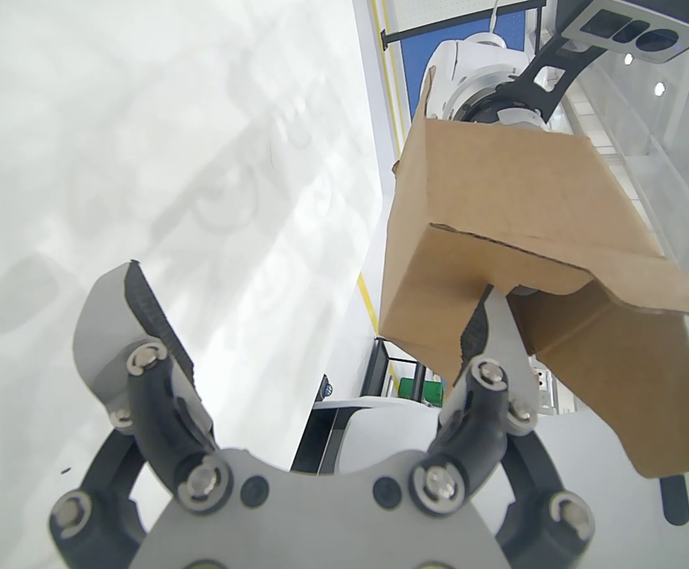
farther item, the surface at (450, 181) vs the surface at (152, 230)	The surface at (152, 230)
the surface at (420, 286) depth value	0.127 metres
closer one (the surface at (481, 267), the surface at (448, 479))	The surface at (448, 479)
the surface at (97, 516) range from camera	0.060 metres
